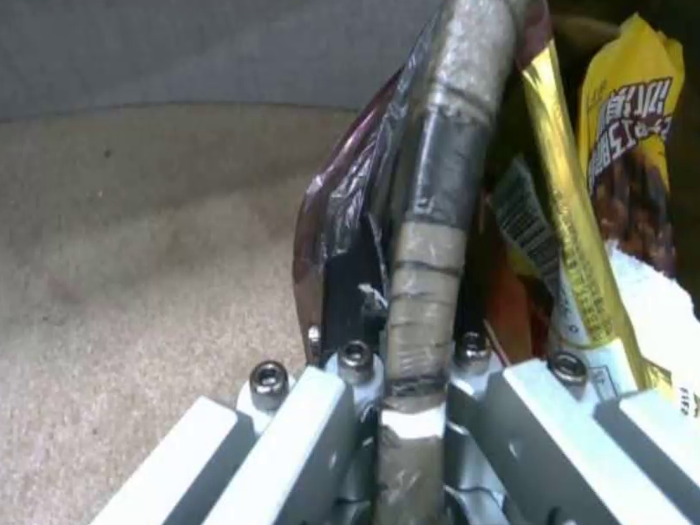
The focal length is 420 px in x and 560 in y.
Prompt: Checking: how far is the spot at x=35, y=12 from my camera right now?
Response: Roughly 38.6 cm

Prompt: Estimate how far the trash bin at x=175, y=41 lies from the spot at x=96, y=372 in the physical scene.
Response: Roughly 25.1 cm

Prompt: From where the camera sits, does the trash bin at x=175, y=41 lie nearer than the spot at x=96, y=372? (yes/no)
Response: No

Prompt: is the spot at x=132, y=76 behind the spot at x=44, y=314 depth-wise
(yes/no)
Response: Yes

